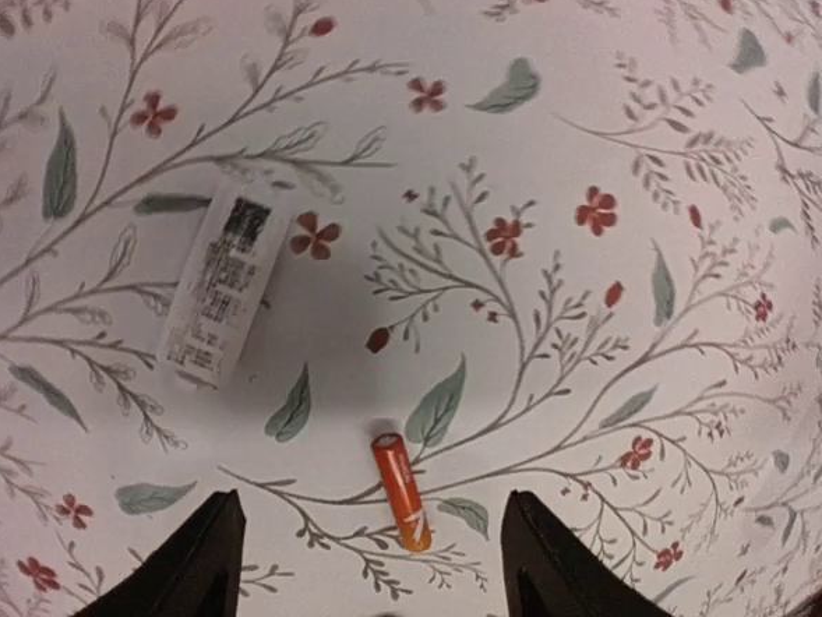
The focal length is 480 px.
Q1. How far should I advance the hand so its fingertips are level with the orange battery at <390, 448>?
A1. About 1.7 inches.

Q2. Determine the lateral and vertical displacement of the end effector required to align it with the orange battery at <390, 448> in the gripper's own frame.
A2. 0.2 inches right, 0.8 inches down.

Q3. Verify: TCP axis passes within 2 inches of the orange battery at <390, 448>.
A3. yes

